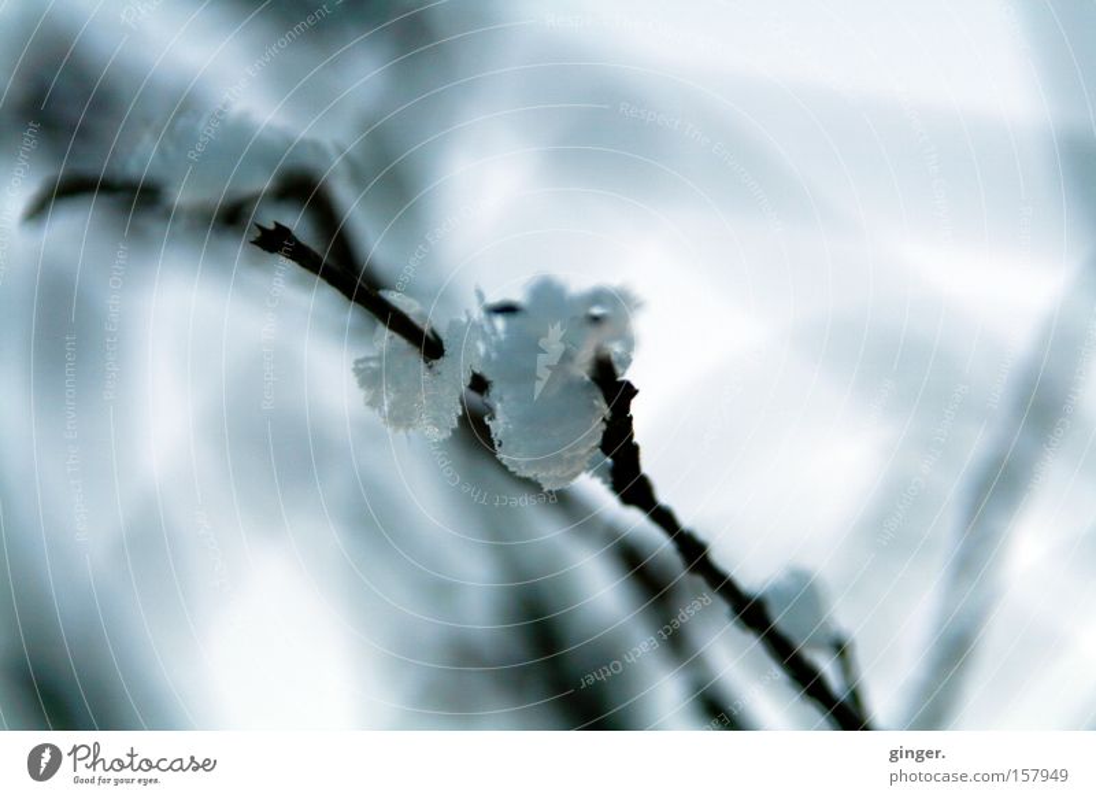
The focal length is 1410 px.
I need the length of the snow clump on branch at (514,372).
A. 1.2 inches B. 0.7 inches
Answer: A
